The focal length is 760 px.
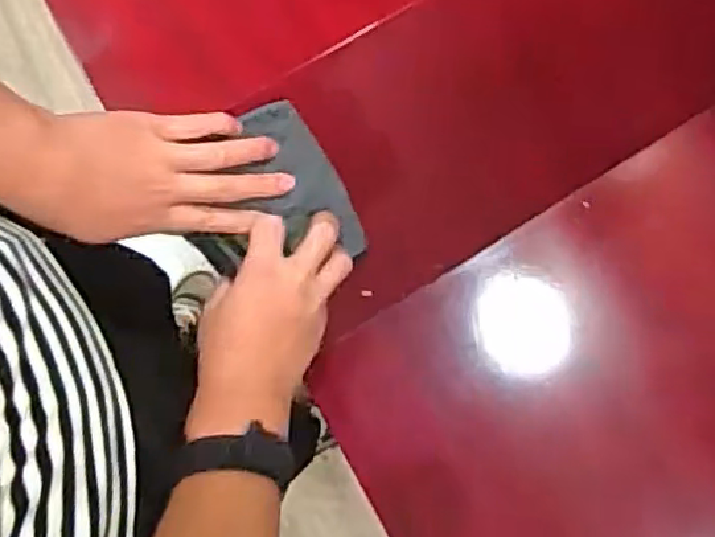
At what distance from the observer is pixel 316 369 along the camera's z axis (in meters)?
0.63

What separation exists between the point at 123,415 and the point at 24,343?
7.5 centimetres

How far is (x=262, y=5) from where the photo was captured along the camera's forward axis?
4.003 ft

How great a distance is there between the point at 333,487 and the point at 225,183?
75.8 centimetres

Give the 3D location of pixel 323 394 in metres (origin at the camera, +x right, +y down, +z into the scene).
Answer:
(-0.021, 0.094, 0.628)

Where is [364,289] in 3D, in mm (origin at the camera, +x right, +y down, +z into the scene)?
(10, 13, 616)

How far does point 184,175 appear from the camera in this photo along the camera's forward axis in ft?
1.62

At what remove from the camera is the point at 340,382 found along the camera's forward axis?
2.111ft

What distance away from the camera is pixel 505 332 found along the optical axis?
2241mm

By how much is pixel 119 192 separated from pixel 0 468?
17.2cm

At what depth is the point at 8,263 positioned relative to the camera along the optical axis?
0.41 metres

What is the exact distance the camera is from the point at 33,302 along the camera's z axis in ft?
1.37

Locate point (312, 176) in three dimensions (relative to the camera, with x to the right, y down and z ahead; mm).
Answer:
(-27, -66, 534)

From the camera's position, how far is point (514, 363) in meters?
2.20

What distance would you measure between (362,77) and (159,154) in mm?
232

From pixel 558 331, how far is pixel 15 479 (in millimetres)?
1900

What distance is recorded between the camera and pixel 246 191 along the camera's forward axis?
0.51 meters
